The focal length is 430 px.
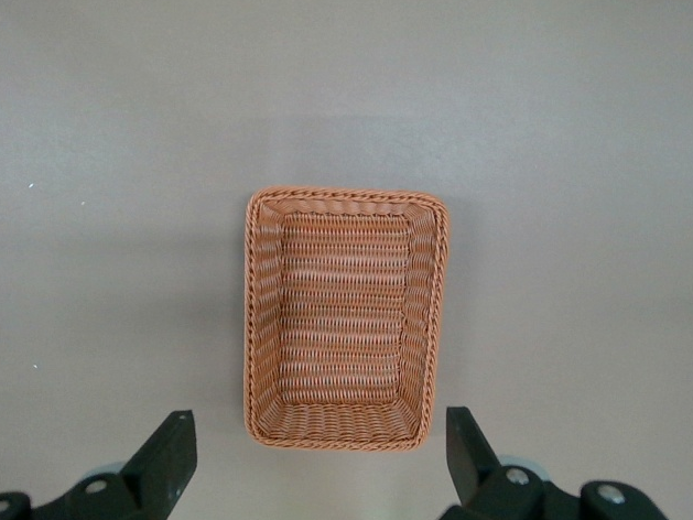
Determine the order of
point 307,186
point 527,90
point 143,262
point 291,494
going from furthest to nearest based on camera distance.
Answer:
point 291,494, point 143,262, point 527,90, point 307,186

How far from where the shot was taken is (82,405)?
0.617 metres

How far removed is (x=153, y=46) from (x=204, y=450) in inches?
22.04

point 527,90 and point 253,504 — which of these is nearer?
point 527,90

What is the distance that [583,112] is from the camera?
54.7cm

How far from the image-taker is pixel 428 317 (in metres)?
0.540

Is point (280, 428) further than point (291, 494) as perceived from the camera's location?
No

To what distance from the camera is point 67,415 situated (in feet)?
2.031

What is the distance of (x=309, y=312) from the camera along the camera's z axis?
0.591 m

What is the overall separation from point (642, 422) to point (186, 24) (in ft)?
2.744

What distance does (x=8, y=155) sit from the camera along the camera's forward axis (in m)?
0.559

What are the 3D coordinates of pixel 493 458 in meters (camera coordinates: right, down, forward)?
(0.039, 0.054, 0.114)

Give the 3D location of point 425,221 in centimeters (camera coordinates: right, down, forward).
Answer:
(10.0, -4.8, 53.9)

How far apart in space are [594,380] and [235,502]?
22.16 inches

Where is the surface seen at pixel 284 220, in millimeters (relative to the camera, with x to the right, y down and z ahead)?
(-82, -52, 568)

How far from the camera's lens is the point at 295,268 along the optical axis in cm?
58.0

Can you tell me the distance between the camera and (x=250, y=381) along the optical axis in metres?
0.553

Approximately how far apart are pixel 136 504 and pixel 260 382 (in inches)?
19.03

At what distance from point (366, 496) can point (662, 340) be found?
1.598 ft

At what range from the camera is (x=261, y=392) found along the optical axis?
1.892ft

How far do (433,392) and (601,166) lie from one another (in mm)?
372

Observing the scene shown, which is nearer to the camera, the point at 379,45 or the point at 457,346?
the point at 379,45

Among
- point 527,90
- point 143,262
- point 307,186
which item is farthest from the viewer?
point 143,262
